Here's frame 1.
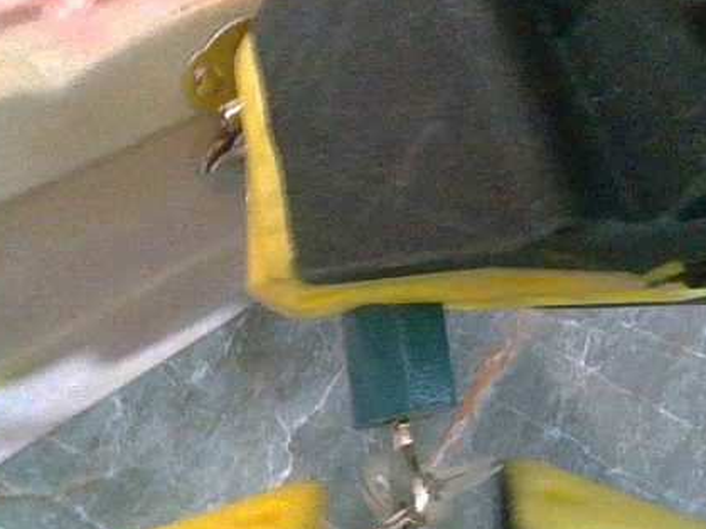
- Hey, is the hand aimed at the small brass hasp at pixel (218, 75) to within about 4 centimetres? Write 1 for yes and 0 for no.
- 0
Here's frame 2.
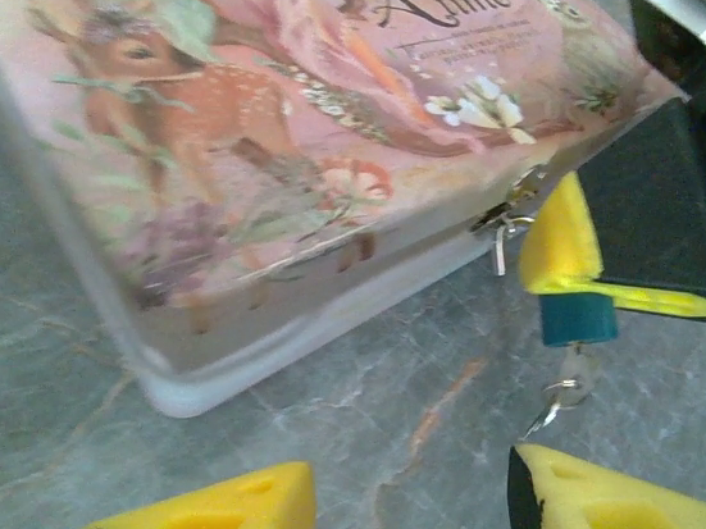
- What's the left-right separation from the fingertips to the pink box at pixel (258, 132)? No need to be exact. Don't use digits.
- Four centimetres left.
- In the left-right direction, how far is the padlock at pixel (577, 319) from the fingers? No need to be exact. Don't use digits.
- Five centimetres right.
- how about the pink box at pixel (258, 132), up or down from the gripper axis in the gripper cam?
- Up.
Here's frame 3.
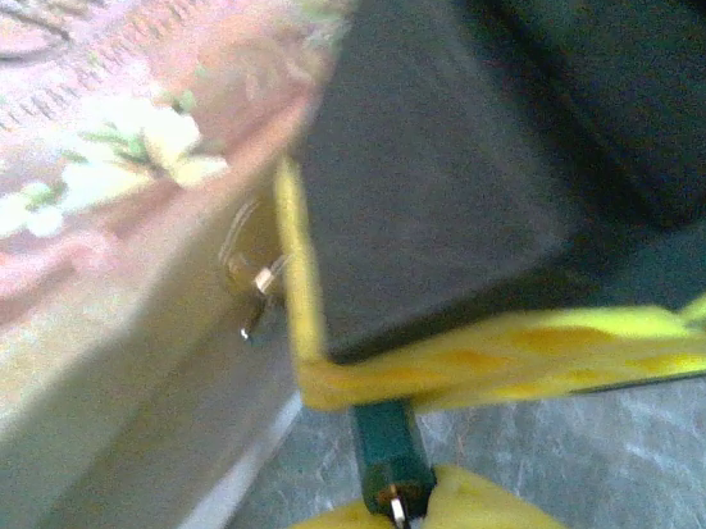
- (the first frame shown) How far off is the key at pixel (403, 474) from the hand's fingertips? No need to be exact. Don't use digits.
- Five centimetres.
